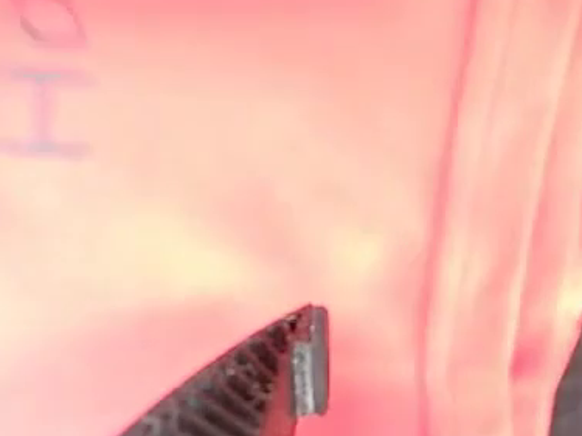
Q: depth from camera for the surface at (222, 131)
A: Estimated at 137 mm.
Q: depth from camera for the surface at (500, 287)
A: Estimated at 137 mm.
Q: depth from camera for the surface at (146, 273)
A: Estimated at 146 mm.
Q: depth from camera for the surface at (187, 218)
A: Estimated at 142 mm.
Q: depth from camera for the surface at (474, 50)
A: Estimated at 127 mm.
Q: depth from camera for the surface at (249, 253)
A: Estimated at 143 mm.
